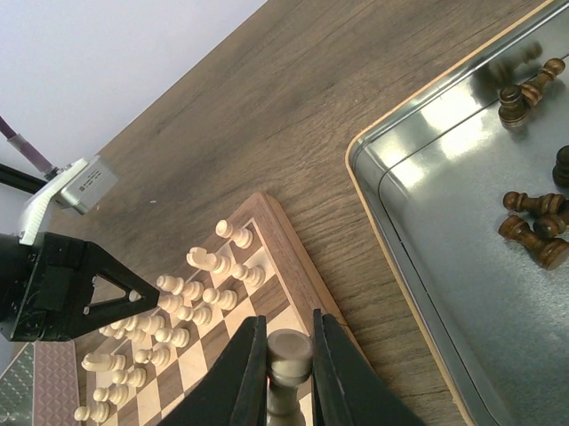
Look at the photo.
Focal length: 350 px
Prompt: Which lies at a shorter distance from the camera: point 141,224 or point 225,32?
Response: point 141,224

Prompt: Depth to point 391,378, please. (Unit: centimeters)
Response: 21.3

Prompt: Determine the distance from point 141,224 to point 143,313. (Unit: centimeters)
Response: 16.4

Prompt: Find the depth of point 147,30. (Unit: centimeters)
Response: 55.4

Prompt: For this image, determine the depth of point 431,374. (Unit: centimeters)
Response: 20.1

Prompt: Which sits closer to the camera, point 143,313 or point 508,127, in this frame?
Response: point 508,127

